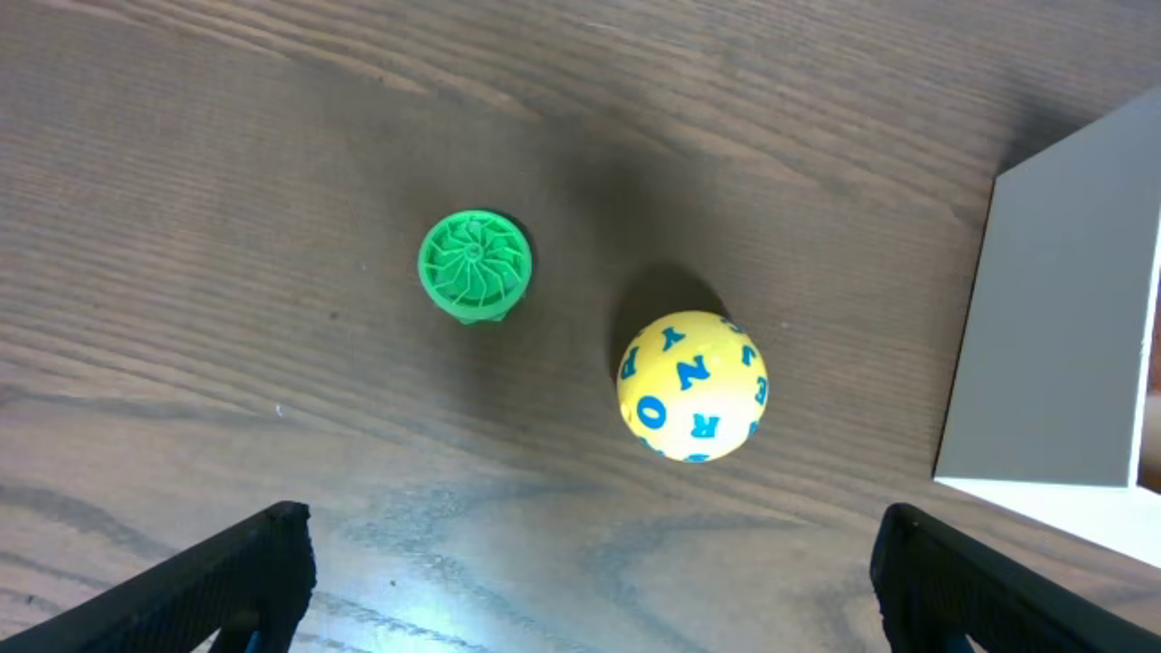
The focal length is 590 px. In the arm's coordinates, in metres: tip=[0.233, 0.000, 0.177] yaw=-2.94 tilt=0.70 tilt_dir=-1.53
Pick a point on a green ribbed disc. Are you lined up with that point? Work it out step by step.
Green ribbed disc: at (476, 263)
Where the gripper would land if it went straight down: (528, 491)
Error right in the image: about -0.029 m
Error up in the image: about 0.101 m
Image right, in the arm's axes = (cos(yaw), sin(yaw)) = (cos(-2.94), sin(-2.94)) = (-0.980, -0.200)
Image up, in the arm's axes = (-sin(yaw), cos(yaw)) = (0.200, -0.980)
Move = error right * image right + error up * image up = -0.029 * (-0.980, -0.200) + 0.101 * (0.200, -0.980) = (0.049, -0.093) m
Goal = tip + move = (0.233, 0.000) + (0.049, -0.093) = (0.282, -0.093) m
Length of the move = sqrt(0.049^2 + (-0.093)^2) = 0.105 m
Lined up (within 0.02 m)? 0.105 >= 0.02, so no
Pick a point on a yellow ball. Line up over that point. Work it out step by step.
Yellow ball: at (692, 385)
Where the gripper would land if it went straight down: (528, 491)
Error right in the image: about 0.060 m
Error up in the image: about 0.043 m
Image right, in the arm's axes = (cos(yaw), sin(yaw)) = (cos(-2.94), sin(-2.94)) = (-0.980, -0.200)
Image up, in the arm's axes = (-sin(yaw), cos(yaw)) = (0.200, -0.980)
Move = error right * image right + error up * image up = 0.060 * (-0.980, -0.200) + 0.043 * (0.200, -0.980) = (-0.050, -0.054) m
Goal = tip + move = (0.233, 0.000) + (-0.050, -0.054) = (0.183, -0.054) m
Length of the move = sqrt((-0.050)^2 + (-0.054)^2) = 0.074 m
Lined up before moving (within 0.02 m)? 0.074 >= 0.02, so no
